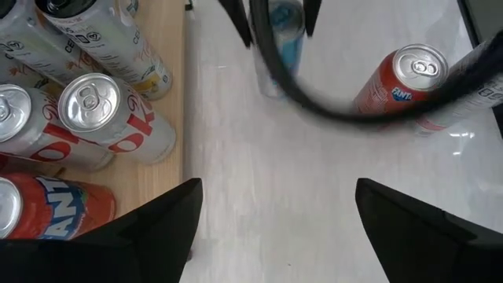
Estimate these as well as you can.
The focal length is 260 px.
Horizontal move in the image needed to bring the silver-topped can @ (107, 115) to the silver lid @ (420, 63): right.
For the silver lid @ (420, 63) versus the silver-topped can @ (107, 115) in the camera frame, the vertical direction is up.
